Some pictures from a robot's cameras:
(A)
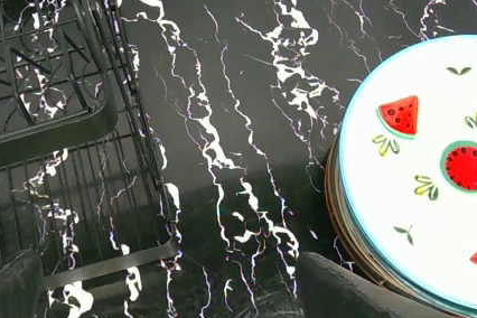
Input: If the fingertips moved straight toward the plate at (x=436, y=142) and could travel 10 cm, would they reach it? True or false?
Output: false
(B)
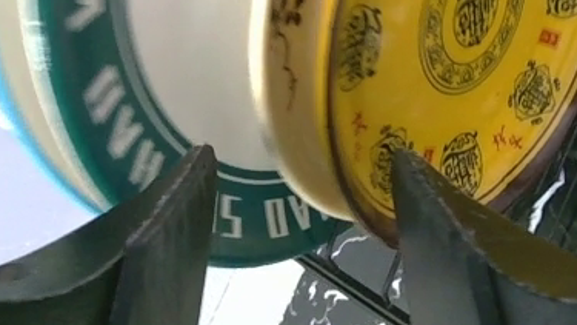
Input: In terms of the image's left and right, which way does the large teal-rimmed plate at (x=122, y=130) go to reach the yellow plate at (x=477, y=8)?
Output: right
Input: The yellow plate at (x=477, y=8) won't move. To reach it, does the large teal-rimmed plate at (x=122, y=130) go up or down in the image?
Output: up
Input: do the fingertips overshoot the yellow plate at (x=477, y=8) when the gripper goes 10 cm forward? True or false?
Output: true
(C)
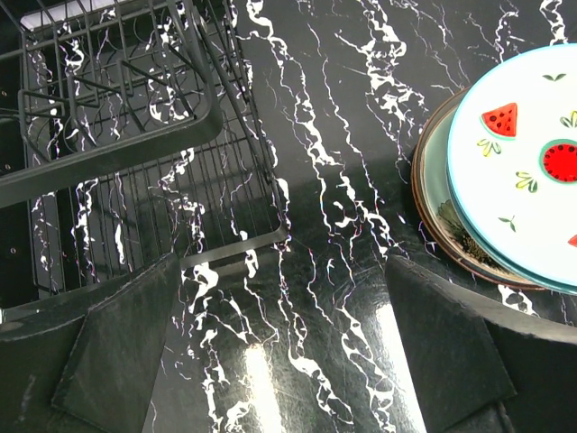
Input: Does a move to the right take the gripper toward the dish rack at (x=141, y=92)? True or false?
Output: false
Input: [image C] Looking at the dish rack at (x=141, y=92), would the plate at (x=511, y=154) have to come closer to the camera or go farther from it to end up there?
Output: farther
